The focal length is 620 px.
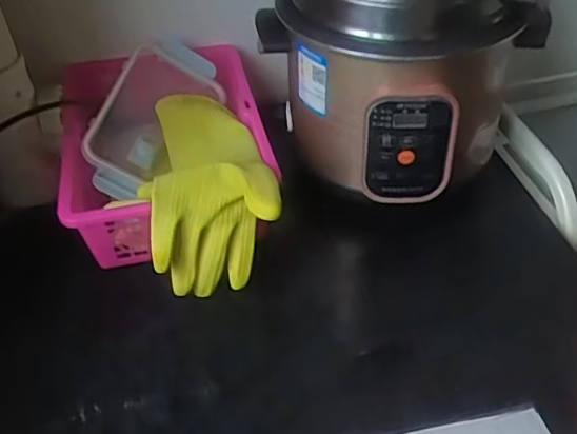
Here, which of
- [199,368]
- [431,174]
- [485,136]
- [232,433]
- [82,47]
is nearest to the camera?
[232,433]

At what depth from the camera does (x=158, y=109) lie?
2.170ft

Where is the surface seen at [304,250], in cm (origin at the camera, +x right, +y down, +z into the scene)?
(1.8, 3.6, 67.5)

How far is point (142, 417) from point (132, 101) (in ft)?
1.22

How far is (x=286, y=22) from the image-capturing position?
564 mm

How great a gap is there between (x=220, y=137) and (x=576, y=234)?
396 mm

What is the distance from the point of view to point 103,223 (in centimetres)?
55.9

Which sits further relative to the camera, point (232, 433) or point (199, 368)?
point (199, 368)

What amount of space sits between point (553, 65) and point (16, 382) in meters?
0.74

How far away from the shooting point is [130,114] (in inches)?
28.54

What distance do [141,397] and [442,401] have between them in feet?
0.81

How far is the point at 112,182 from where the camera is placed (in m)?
0.62

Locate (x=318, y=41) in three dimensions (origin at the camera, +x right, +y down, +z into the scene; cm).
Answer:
(2.6, -15.4, 54.4)

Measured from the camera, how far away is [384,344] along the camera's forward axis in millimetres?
554

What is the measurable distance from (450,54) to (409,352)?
260mm

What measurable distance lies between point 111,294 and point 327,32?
31.7cm

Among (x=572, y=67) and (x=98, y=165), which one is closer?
(x=98, y=165)

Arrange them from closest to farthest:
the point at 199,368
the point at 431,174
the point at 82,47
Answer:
the point at 199,368 < the point at 431,174 < the point at 82,47

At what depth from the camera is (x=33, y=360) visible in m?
0.56

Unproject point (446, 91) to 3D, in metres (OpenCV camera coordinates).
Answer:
(0.138, -0.110, 0.539)

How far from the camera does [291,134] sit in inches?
26.71

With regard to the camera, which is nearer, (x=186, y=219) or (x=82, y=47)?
(x=186, y=219)

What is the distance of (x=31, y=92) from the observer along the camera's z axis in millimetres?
628
